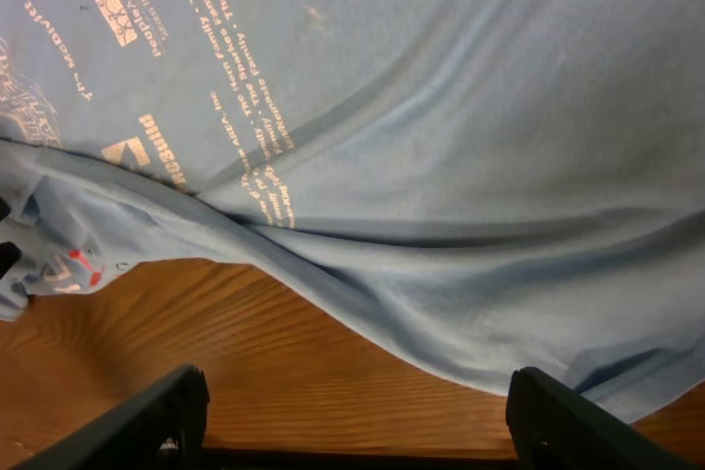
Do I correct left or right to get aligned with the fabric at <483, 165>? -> Right
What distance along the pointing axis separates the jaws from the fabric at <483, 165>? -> 0.125 meters
